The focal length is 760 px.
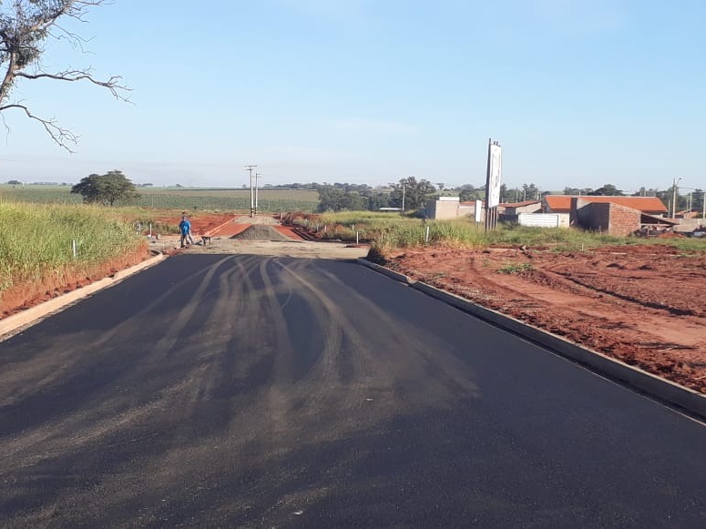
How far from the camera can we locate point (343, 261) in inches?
1177

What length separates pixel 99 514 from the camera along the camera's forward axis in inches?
191

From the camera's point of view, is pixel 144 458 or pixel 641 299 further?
pixel 641 299

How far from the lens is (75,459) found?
5880 millimetres

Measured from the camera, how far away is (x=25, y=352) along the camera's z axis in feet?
32.8

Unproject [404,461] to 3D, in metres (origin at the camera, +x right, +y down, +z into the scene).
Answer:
(0.40, 1.53, 5.94)

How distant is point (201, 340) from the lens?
11060 millimetres

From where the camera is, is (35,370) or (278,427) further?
(35,370)

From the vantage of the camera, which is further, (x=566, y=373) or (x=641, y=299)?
(x=641, y=299)

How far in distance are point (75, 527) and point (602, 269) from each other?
2340 centimetres

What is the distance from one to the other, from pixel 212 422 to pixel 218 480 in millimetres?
1536

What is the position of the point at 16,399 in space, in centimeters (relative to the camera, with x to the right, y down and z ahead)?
(-339, 136, 765)

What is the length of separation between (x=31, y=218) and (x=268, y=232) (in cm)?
3328

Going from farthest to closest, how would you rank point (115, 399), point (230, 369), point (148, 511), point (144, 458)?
1. point (230, 369)
2. point (115, 399)
3. point (144, 458)
4. point (148, 511)

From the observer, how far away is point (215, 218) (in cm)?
7797

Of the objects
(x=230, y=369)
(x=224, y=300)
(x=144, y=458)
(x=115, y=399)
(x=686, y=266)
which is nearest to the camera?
(x=144, y=458)

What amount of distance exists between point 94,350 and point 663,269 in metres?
20.5

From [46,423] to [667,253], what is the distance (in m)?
31.4

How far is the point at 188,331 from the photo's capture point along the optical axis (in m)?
11.8

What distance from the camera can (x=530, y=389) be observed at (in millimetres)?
8478

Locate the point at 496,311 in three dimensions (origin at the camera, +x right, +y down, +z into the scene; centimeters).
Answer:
(266, 88, 1414)

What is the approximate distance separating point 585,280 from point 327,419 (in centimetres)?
1597

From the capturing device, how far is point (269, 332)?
39.0ft
